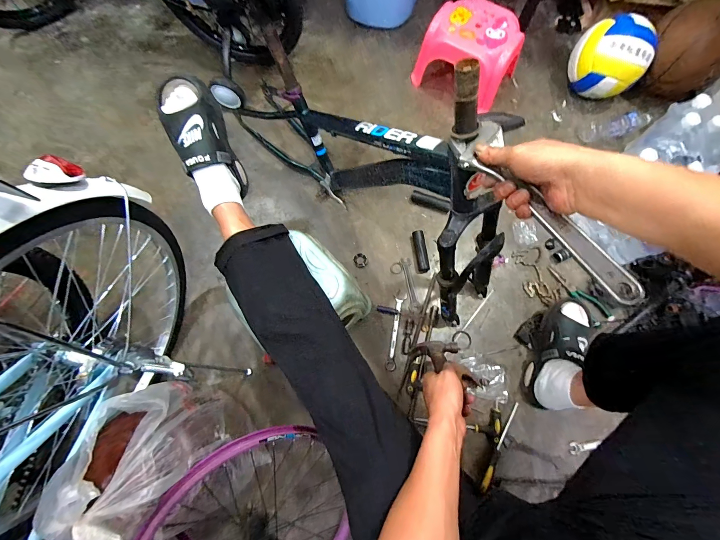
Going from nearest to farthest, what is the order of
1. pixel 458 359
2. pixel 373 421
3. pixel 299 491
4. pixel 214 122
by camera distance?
1. pixel 373 421
2. pixel 214 122
3. pixel 299 491
4. pixel 458 359

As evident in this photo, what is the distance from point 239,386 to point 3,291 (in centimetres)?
70.6

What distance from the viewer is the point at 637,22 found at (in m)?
0.841

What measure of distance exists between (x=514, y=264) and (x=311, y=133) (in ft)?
2.148

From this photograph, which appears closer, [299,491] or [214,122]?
[214,122]

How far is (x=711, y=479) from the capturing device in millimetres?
357

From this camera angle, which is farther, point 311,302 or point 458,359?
point 458,359

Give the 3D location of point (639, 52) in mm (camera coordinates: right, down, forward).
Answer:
(749, -584, 842)

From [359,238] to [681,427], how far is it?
72.8cm

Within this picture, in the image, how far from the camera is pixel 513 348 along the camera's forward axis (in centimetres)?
81.9

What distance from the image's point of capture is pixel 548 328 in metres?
0.788

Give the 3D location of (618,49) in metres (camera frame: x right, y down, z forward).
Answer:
(0.698, -0.593, 0.846)

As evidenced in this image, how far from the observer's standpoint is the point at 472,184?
18.45 inches

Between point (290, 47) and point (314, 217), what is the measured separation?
1.706ft

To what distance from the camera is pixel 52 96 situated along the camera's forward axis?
107.9 centimetres

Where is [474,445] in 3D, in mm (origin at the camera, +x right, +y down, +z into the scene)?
(272, 417, 747)

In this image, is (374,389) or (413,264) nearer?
(374,389)

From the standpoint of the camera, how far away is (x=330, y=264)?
669 mm

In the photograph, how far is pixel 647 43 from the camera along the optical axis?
831 millimetres

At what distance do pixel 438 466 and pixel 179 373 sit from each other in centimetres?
52.6

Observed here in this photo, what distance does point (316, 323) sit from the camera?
539 mm

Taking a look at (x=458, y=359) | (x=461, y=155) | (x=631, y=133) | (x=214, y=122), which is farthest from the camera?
(x=631, y=133)

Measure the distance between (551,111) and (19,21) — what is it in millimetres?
1859
